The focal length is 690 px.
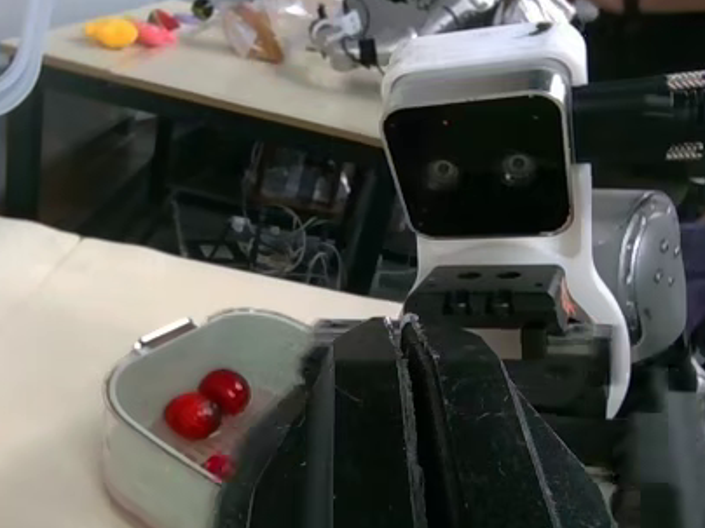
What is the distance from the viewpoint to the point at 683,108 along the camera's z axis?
14.7 centimetres

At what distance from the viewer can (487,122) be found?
0.154 metres

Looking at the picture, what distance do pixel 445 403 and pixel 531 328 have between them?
9.1 cm

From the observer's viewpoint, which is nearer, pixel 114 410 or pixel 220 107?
pixel 114 410

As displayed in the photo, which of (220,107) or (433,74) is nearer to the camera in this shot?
(433,74)

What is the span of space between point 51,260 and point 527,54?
1.752ft

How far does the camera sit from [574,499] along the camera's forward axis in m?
0.062

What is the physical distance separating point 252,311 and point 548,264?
297 mm

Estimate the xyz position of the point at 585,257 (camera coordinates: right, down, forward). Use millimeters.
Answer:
(59, -2, 176)

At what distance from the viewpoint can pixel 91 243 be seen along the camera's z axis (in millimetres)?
633

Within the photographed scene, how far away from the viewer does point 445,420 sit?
6.8 cm

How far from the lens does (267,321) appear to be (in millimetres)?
443

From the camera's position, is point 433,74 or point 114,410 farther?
point 114,410

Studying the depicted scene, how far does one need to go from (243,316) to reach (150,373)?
7.4 centimetres

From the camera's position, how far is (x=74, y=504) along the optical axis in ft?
1.188

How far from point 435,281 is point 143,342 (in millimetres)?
252

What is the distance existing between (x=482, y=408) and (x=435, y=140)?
0.100 meters

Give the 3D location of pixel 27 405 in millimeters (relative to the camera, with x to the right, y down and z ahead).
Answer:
(-206, 90, 423)

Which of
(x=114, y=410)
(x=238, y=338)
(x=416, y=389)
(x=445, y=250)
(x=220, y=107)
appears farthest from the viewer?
(x=220, y=107)

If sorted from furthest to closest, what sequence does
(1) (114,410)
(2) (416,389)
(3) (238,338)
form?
1. (3) (238,338)
2. (1) (114,410)
3. (2) (416,389)

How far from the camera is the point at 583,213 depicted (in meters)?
0.168

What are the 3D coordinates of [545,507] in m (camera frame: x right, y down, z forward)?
(0.017, 0.022, 0.061)

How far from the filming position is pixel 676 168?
0.155 m
